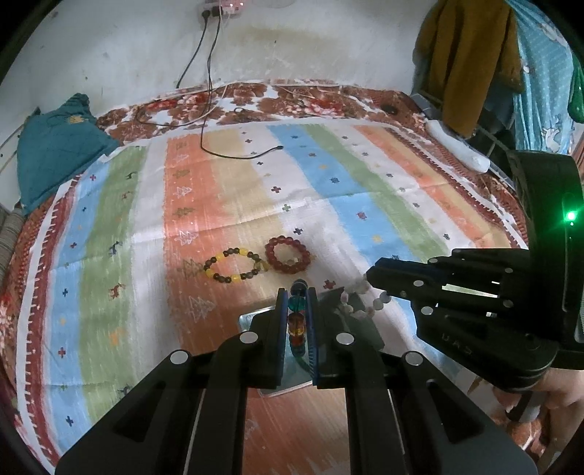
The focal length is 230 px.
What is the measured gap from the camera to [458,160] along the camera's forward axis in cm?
78.6

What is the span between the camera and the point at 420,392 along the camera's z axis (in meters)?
0.047

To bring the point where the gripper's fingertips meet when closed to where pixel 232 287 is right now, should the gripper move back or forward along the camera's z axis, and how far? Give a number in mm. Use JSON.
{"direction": "forward", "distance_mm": 173}

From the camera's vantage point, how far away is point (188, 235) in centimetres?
34.8

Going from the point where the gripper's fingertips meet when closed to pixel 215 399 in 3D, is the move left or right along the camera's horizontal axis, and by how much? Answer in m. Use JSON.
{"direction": "left", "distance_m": 0.021}

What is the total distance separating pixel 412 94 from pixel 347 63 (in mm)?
503

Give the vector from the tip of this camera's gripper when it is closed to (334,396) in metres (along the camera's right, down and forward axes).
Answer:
(0.047, 0.151, 0.089)

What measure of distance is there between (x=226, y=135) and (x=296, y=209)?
36.1cm

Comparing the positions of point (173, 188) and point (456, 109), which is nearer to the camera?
point (173, 188)

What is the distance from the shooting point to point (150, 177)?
1.408 feet

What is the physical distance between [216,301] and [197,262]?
0.240 feet

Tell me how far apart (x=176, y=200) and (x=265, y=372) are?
42.3 cm

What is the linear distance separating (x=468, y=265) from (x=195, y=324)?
0.970 ft

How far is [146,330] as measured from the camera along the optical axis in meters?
0.234

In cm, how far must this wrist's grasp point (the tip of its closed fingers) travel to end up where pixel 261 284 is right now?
19.3

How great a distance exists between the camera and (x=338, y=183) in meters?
0.493

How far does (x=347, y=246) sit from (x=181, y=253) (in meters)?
0.275

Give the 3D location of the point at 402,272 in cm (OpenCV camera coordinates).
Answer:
(7.5, 2.2, 14.5)

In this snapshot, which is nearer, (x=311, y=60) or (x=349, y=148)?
(x=349, y=148)

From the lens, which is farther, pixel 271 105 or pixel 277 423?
pixel 271 105

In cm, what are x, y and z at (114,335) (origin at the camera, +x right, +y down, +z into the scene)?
(-25.2, 13.2, 21.6)

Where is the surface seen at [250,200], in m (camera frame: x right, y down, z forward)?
(-0.087, -0.078, 0.423)

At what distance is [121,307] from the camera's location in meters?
0.246

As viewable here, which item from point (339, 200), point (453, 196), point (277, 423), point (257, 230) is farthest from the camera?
point (453, 196)

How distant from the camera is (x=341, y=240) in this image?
386 mm

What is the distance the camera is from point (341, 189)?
18.82 inches

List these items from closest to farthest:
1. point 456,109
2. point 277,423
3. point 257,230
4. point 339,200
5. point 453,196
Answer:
point 277,423
point 257,230
point 339,200
point 453,196
point 456,109
